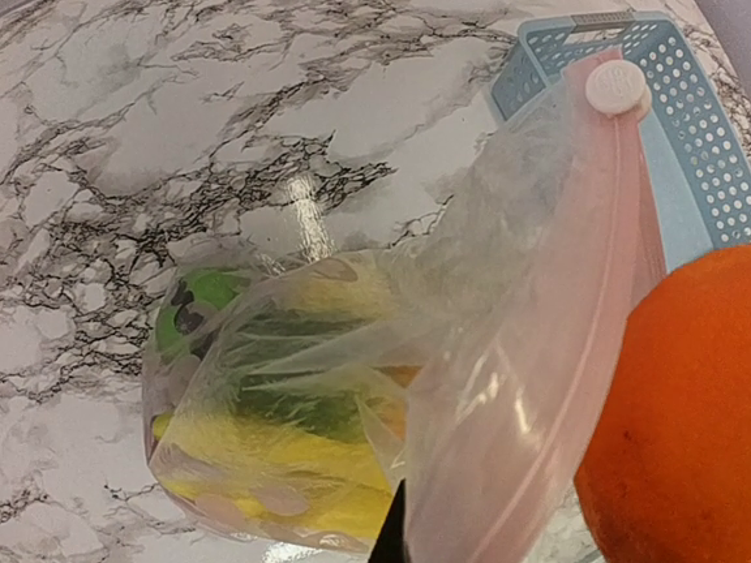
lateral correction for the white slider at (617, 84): right
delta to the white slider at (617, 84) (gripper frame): right: 4.5 cm / up: 8.8 cm / forward: 3.7 cm
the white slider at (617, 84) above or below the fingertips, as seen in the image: above
